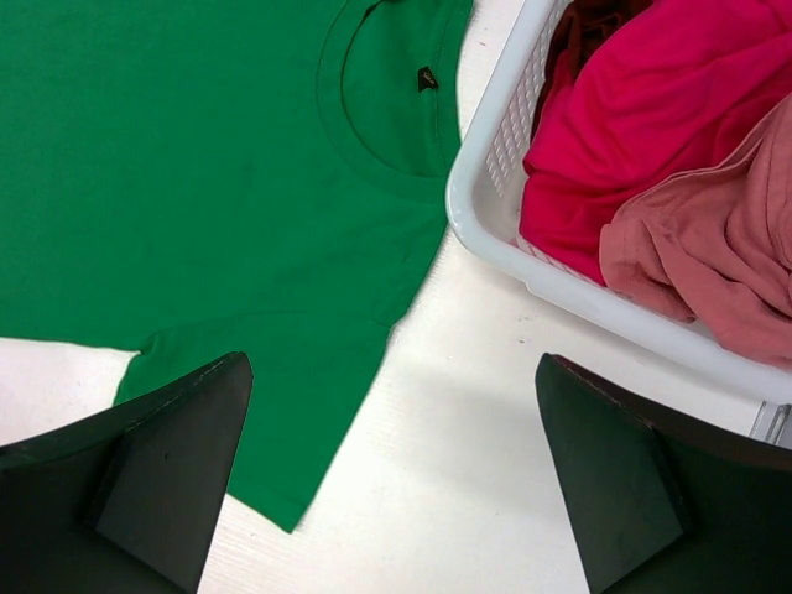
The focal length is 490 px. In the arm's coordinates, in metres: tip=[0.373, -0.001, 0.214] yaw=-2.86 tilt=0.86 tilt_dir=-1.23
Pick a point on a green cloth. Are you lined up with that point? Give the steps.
Green cloth: at (224, 170)
Spot straight below the gripper: (415, 323)
Offset right in the image ≈ -0.144 m
Offset up in the image ≈ 0.117 m
Image right, in the arm's axes = (cos(yaw), sin(yaw)) = (cos(-2.86), sin(-2.86)) = (-0.961, -0.278)
Image up, in the arm's axes = (-sin(yaw), cos(yaw)) = (0.278, -0.961)
Move = offset right × image right + offset up × image up = -0.144 × (-0.961, -0.278) + 0.117 × (0.278, -0.961) = (0.171, -0.072) m
New position = tip + move = (0.373, -0.001) + (0.171, -0.072) = (0.544, -0.073) m
Length of the move = √(0.171² + (-0.072)²) = 0.186 m
Lined up (within 0.02 m)? 0.186 ≥ 0.02, so no
